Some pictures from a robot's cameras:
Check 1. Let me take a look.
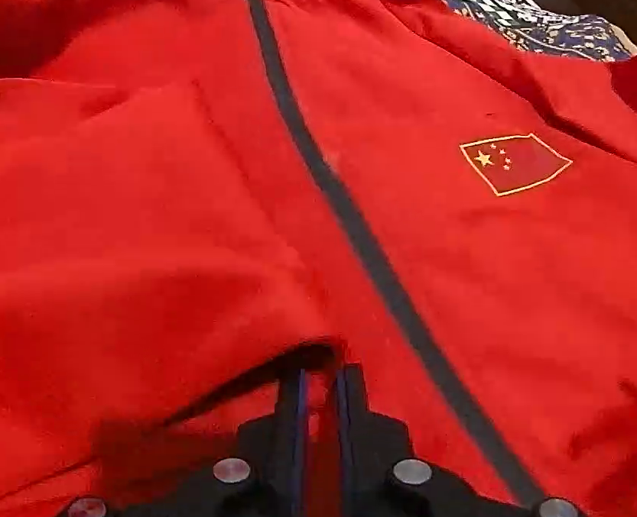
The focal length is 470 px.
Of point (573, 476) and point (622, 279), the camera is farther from point (622, 279).
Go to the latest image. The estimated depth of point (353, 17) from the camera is 26.4 cm.
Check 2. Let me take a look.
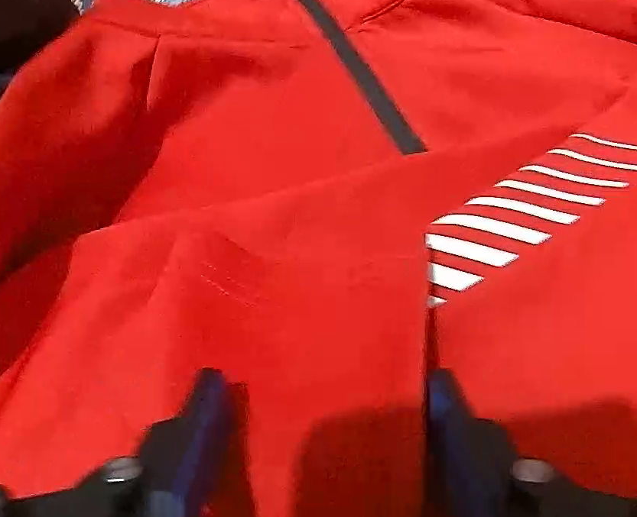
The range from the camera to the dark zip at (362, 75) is 21.0 cm.
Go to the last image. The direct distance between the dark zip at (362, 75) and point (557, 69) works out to 9.9 cm.
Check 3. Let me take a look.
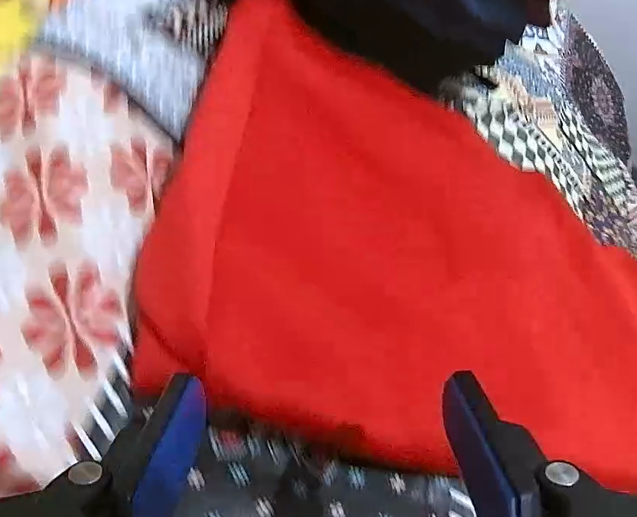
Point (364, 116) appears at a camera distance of 23.6 cm.
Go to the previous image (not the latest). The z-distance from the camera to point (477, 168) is 17.8 cm.
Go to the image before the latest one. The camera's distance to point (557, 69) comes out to 19.9 cm.
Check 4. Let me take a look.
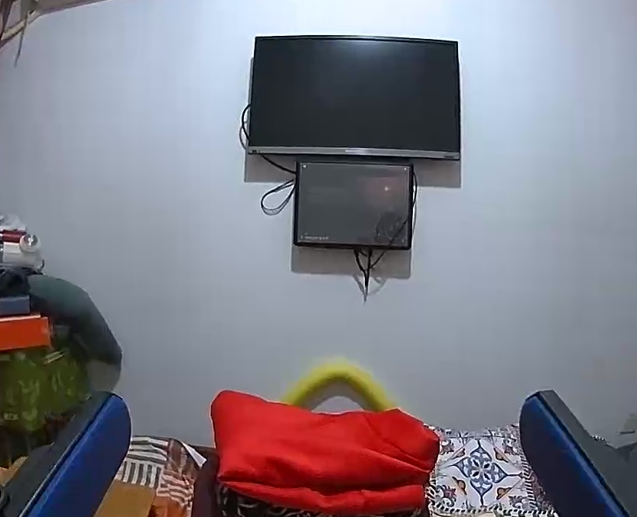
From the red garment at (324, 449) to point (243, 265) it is 128.1 cm.
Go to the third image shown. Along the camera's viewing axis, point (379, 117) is 24.2 cm out.
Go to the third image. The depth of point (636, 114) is 155.4 cm.
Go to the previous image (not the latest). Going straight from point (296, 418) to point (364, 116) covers 16.0 cm.
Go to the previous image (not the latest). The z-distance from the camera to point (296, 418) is 14.1 cm.
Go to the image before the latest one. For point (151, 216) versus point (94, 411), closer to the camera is point (94, 411).
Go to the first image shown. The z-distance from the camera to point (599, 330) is 16.7 cm.
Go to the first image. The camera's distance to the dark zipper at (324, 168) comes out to 20.1 cm.
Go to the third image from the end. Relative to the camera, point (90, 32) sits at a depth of 17.5 cm.
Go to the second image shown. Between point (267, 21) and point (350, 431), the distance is 20.1 cm.
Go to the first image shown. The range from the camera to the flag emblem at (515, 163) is 23.2 cm.
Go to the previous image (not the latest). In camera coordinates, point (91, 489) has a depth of 6.7 cm.
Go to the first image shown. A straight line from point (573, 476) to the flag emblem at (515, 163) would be 16.4 cm long.
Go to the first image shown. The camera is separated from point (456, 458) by 13.4 cm.
